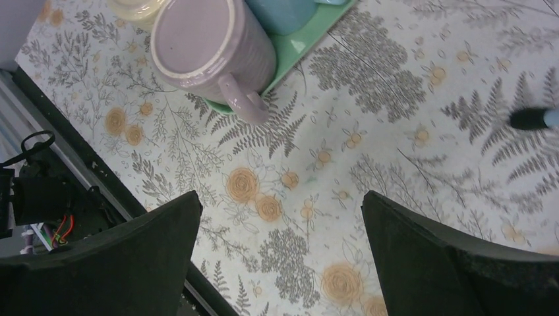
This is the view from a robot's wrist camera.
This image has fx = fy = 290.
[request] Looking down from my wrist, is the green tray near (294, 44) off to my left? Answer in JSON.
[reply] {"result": false}
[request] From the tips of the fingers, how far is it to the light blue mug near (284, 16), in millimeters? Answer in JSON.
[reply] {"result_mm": 212}
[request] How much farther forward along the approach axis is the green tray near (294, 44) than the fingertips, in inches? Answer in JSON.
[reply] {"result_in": 8.4}
